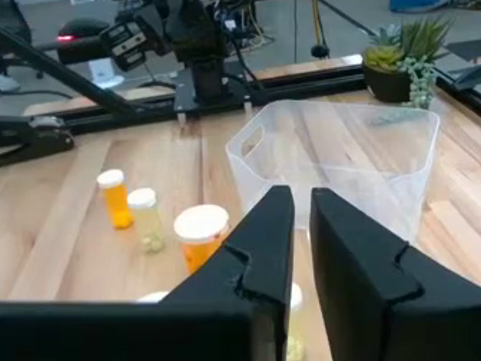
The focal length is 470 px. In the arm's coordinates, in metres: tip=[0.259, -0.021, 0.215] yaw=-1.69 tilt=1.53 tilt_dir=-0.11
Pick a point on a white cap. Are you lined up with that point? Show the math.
White cap: pixel (202, 221)
Going straight down, the gripper lands: below the picture
Offset right in the picture ≈ -0.076 m
Offset up in the picture ≈ 0.225 m
Picture right, in the arm's axes = (cos(yaw), sin(yaw)) = (cos(-1.69), sin(-1.69)) = (-0.119, -0.993)
Picture up, in the arm's axes = (-sin(yaw), cos(yaw)) = (0.993, -0.119)
Move = offset right · picture right + offset up · picture up = -0.076 · (-0.119, -0.993) + 0.225 · (0.993, -0.119) = (0.232, 0.049) m
Goal = tip + move = (0.259, -0.021) + (0.232, 0.049) = (0.491, 0.028) m
Length of the move = √(0.232² + 0.049²) = 0.237 m
Lined up (within 0.02 m)? 0.237 ≥ 0.02, so no
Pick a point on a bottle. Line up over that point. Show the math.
Bottle: pixel (110, 179)
Going straight down, the gripper lands: below the picture
Offset right in the picture ≈ -0.185 m
Offset up in the picture ≈ 0.324 m
Picture right, in the arm's axes = (cos(yaw), sin(yaw)) = (cos(-1.69), sin(-1.69)) = (-0.119, -0.993)
Picture up, in the arm's axes = (-sin(yaw), cos(yaw)) = (0.993, -0.119)
Move = offset right · picture right + offset up · picture up = -0.185 · (-0.119, -0.993) + 0.324 · (0.993, -0.119) = (0.344, 0.145) m
Goal = tip + move = (0.259, -0.021) + (0.344, 0.145) = (0.603, 0.124) m
Length of the move = √(0.344² + 0.145²) = 0.373 m
Lined up already (within 0.02 m)? 0.373 ≥ 0.02, so no
